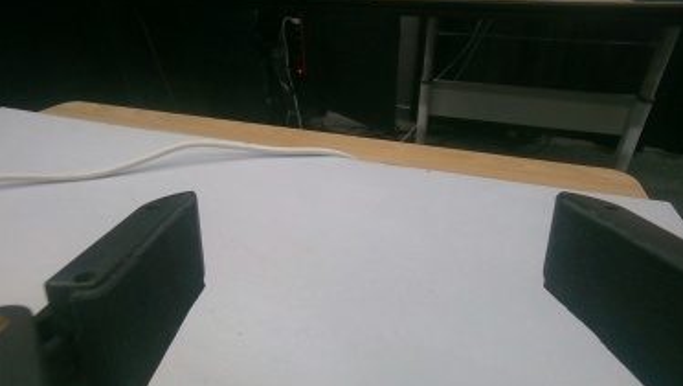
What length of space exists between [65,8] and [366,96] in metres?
1.37

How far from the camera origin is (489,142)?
6.862 ft

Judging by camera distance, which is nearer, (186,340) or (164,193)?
(186,340)

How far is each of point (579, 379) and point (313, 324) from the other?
0.14 meters

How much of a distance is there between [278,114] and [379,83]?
544 millimetres

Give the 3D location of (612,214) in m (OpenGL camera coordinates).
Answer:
(0.058, -0.004, -0.087)

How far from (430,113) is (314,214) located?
1562 mm

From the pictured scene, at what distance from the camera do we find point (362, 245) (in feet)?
0.97

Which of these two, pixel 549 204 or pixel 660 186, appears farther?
pixel 660 186

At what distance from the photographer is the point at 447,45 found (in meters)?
2.09

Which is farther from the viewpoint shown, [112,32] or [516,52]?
[516,52]

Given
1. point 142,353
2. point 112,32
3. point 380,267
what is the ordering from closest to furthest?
point 142,353 → point 380,267 → point 112,32

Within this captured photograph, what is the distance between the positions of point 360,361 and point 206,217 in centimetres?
17.9

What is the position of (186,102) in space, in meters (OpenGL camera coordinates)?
(-0.649, 0.380, -1.634)

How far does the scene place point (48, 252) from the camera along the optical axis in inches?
11.18

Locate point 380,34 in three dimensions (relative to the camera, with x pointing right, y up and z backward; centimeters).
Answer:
(18.9, 76.8, -191.5)

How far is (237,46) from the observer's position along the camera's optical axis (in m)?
1.56

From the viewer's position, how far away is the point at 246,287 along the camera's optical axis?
257 millimetres

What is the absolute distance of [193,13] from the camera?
1.52 m

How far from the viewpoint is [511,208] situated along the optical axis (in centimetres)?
33.9

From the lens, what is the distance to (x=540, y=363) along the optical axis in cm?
21.3

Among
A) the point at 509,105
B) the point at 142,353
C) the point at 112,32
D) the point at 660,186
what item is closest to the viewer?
the point at 142,353

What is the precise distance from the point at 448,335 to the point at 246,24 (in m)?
1.53
